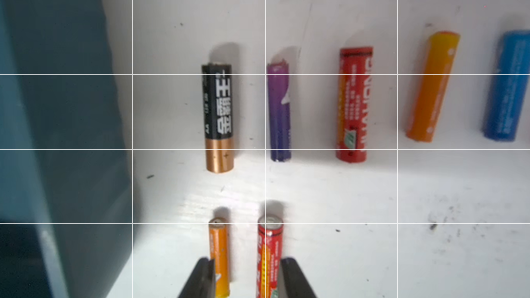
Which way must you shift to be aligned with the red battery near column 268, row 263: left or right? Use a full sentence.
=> In the photo, the red battery near column 268, row 263 is found to the right of the gripper.
